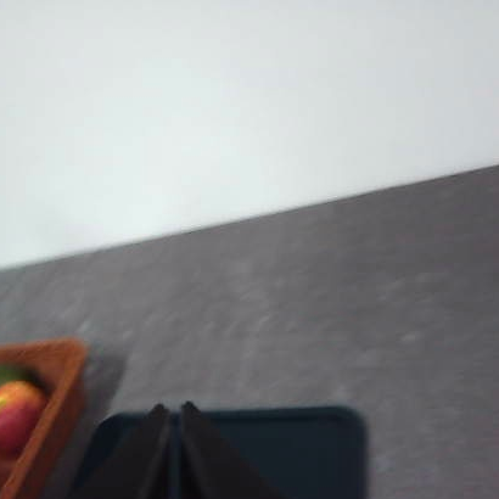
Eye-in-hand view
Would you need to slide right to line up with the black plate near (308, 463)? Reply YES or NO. YES.
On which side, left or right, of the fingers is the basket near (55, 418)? left
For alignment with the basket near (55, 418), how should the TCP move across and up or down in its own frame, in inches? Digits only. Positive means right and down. (-4.5, 9.3)
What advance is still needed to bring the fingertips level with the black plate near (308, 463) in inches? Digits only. 10.4
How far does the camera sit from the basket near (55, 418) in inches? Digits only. 21.0
